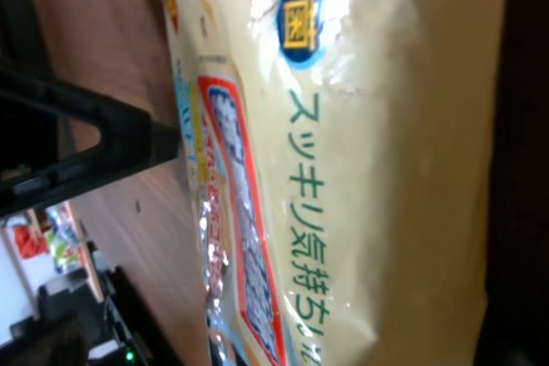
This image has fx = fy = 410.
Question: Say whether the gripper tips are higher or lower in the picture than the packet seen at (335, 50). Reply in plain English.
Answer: In the picture, the gripper tips appear lower than the packet seen at (335, 50).

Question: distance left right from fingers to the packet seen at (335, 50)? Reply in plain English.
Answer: The sideways correction needed to align the end effector with the packet seen at (335, 50) is 8 mm right.

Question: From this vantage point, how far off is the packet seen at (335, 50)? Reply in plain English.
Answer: The camera is separated from the packet seen at (335, 50) by 54 mm.

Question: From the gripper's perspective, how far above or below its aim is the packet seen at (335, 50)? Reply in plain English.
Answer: From the hand camera's perspective, the packet seen at (335, 50) is offset from the gripper centerline by 65 mm up.

